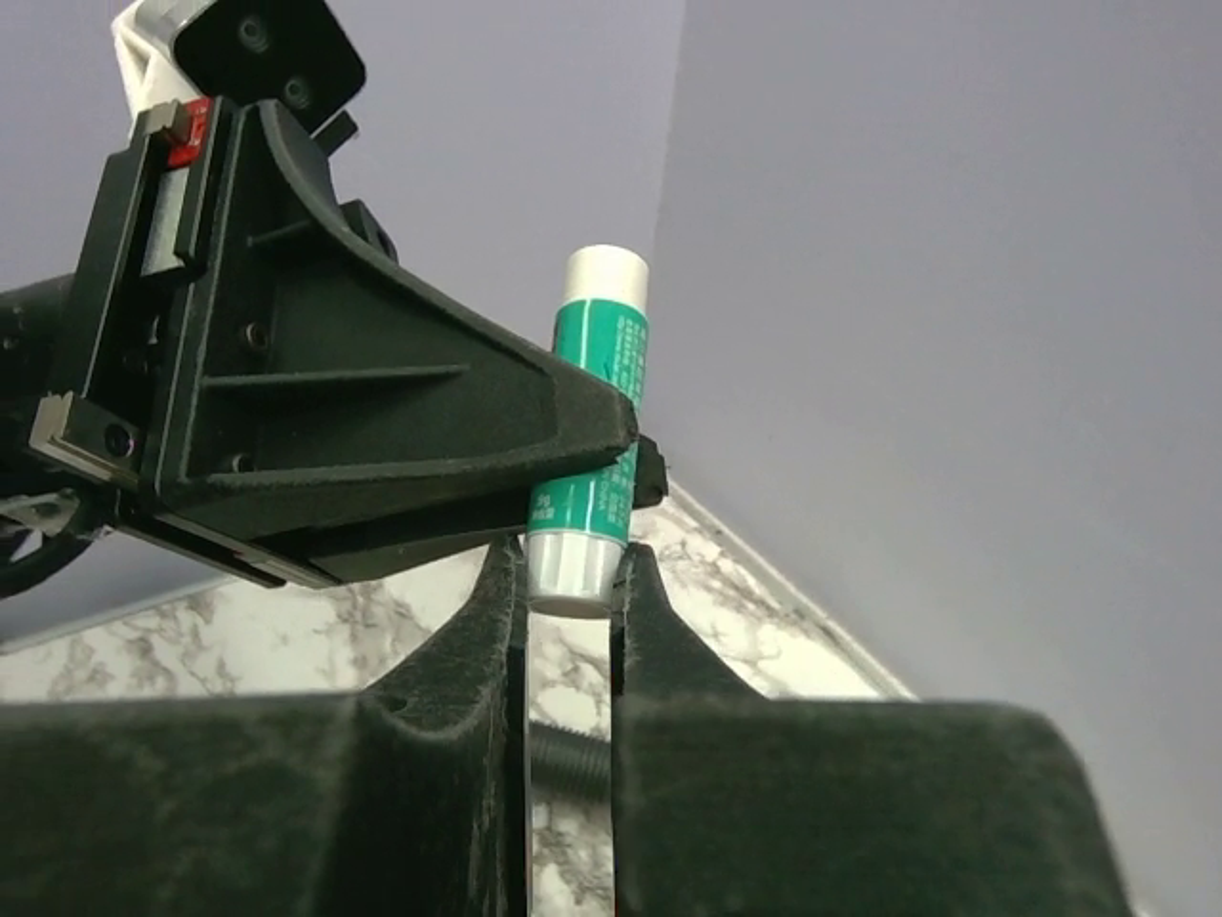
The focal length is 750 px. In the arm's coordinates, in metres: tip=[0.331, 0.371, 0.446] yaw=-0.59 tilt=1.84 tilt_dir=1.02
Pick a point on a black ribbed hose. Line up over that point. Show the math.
Black ribbed hose: pixel (569, 763)
Spot straight below the gripper: (587, 562)
Error right in the image ≈ 0.026 m, after correcting for the viewing angle (in raw pixels, the point is left of the landing spot)
Error up in the image ≈ 0.200 m, after correcting for the viewing angle (in raw pixels, the point is below the landing spot)
Image right, in the arm's axes = (cos(yaw), sin(yaw)) = (cos(-0.59), sin(-0.59)) = (0.831, -0.556)
Image up, in the arm's axes = (-sin(yaw), cos(yaw)) = (0.556, 0.831)
Move = error right × image right + error up × image up = 0.026 × (0.831, -0.556) + 0.200 × (0.556, 0.831) = (0.133, 0.152) m
New position = tip + move = (0.331, 0.371) + (0.133, 0.152) = (0.464, 0.523) m
Length of the move = √(0.133² + 0.152²) = 0.202 m
Lined up to begin with (within 0.02 m)? 0.202 ≥ 0.02, so no
